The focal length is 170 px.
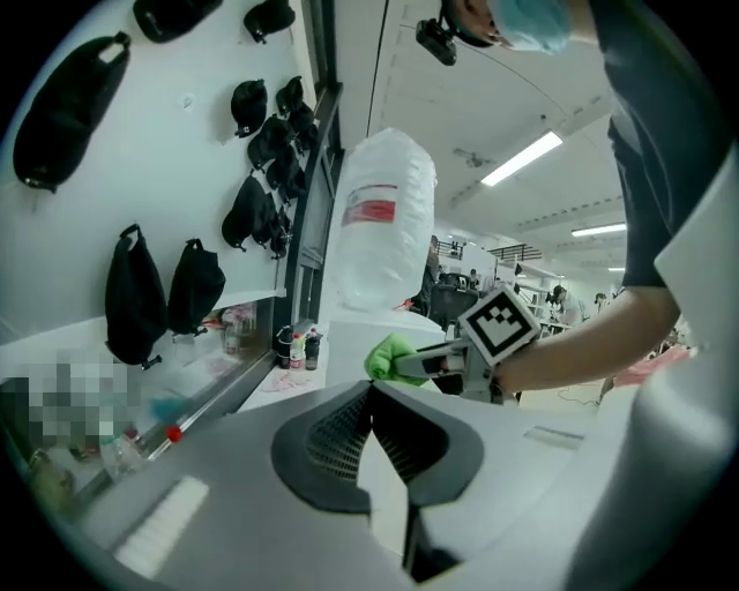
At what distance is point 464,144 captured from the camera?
1.665 meters

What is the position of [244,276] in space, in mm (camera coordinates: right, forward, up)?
(-517, 635, 80)

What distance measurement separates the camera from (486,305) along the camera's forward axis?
6.57 inches

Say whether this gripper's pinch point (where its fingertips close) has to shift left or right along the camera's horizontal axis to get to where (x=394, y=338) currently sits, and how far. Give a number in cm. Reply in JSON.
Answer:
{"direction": "right", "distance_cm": 3.1}

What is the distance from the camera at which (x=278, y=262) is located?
3.108ft

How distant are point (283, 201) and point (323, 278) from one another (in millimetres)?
1167

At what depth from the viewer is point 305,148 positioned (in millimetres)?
846

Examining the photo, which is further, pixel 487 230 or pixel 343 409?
pixel 487 230

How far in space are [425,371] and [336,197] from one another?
216.6cm

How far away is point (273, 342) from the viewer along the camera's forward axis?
0.980 metres

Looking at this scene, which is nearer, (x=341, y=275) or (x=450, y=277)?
(x=341, y=275)

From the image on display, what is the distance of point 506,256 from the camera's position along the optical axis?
13.648 feet

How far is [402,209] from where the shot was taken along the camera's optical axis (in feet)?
1.241

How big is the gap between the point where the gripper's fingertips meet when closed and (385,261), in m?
0.304

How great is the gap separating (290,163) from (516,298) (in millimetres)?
950

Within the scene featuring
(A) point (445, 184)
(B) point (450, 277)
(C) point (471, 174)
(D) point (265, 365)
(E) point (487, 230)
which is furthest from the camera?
(E) point (487, 230)

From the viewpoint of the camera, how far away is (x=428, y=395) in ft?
0.279

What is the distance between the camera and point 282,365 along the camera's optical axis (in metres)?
0.882

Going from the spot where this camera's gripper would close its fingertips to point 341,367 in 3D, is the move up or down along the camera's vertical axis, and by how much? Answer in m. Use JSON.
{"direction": "down", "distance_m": 0.107}

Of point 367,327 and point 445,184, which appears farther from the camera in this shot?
point 445,184

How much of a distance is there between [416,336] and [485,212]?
4295 mm

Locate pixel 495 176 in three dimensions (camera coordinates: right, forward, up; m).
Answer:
(1.632, 1.660, 1.530)

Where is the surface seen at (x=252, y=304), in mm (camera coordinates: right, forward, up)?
(-683, 917, -51)

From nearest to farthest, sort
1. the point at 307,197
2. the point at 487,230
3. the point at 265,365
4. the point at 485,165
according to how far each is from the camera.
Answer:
the point at 265,365 < the point at 307,197 < the point at 485,165 < the point at 487,230

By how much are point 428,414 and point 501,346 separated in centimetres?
14.0

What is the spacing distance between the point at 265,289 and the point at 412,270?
2.576 ft

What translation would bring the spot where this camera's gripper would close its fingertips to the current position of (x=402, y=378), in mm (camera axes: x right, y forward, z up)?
(43, 133, -70)
